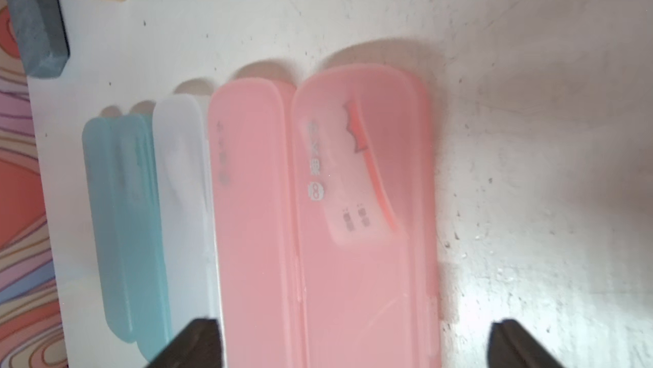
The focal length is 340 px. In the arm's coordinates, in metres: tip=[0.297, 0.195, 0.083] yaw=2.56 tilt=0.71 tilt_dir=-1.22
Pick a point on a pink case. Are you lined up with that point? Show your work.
Pink case: at (362, 115)
Spot straight below the gripper: (459, 253)
Gap right in the picture ~ -0.042 m
Gap up in the picture ~ 0.059 m
Picture right, in the arm's axes = (cos(yaw), sin(yaw)) = (cos(2.56), sin(2.56)) = (-0.836, 0.549)
Picture up, in the arm's axes = (-sin(yaw), cos(yaw)) = (-0.549, -0.836)
Move = gap right * picture right + gap up * picture up = -0.042 * (-0.836, 0.549) + 0.059 * (-0.549, -0.836) = (0.003, -0.072) m
New position = tip + move = (0.297, 0.195) + (0.003, -0.072) = (0.300, 0.123) m
Length of the move = sqrt(0.003**2 + (-0.072)**2) = 0.072 m
Lined up (within 0.02 m)? 0.072 >= 0.02, so no
